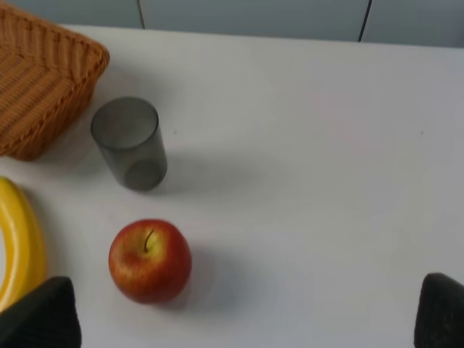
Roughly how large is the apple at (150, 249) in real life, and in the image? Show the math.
Physical span ≈ 7.8 cm
Edges: (150, 220), (150, 303)
Span in pixels = 303 − 220 = 83 px
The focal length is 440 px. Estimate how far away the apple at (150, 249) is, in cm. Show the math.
Distance from the camera = focal length × physical span / span in pixels = 440 × 7.8 / 83 = 41.3 cm
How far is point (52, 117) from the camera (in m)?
0.499
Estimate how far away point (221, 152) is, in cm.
55.0
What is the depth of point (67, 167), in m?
0.543
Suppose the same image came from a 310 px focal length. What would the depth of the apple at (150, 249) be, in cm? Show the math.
Distance from the camera = focal length × physical span / span in pixels = 310 × 7.8 / 83 = 29.1 cm
